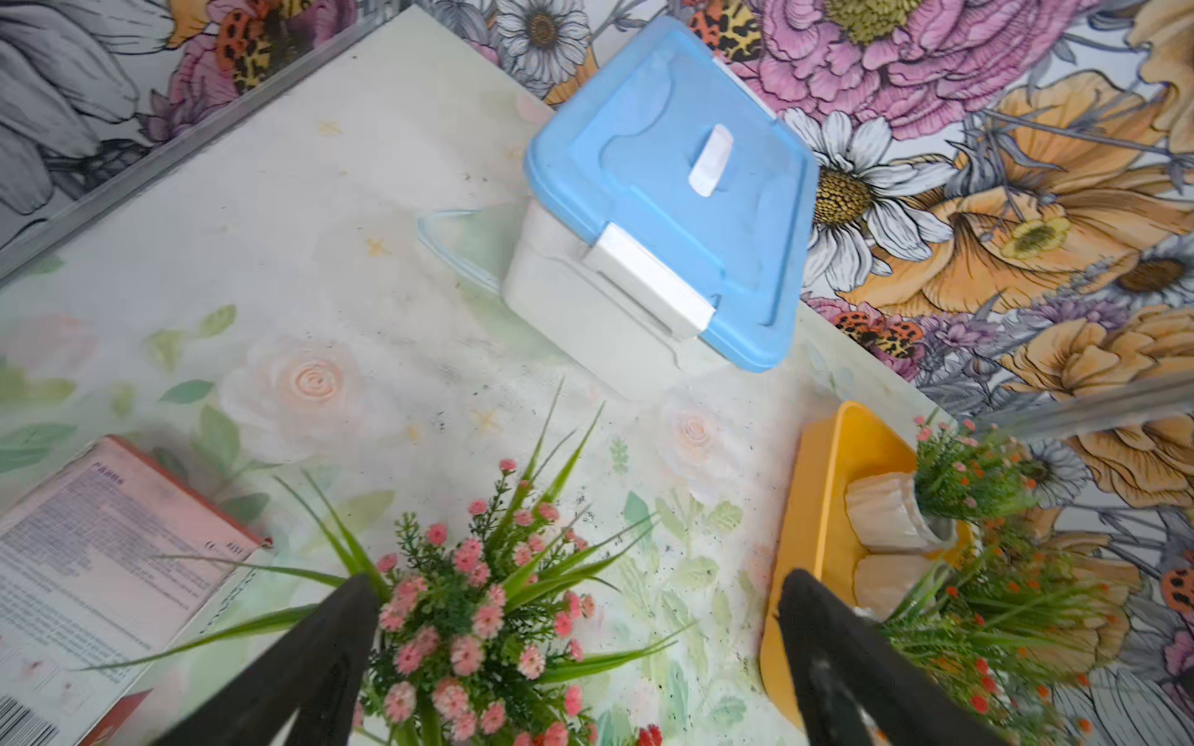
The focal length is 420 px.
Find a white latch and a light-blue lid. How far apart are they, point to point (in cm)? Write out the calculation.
White latch: at (619, 257), depth ~ 27.7 cm
Light-blue lid: at (611, 156), depth ~ 31.1 cm
Gap across the image ~ 7.8 cm
Depth gap = 31.1 - 27.7 = 3.4 cm
Straight-line distance = sqrt(gap across the image**2 + depth gap**2) = sqrt(7.8**2 + 3.4**2) = 8.5 cm
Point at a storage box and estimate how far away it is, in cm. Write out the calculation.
Pixel: (657, 265)
Edges: (550, 120), (786, 350)
Size in pixels = sqrt((786 - 550)**2 + (350 - 120)**2) = 330 px
Actual size ~ 23.2 cm
Distance from the camera = focal length * actual size / size in pixels = 420 * 23.2 / 330 = 29.5 cm
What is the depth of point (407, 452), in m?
0.337
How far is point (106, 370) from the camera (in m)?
0.276
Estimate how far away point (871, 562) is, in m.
0.518
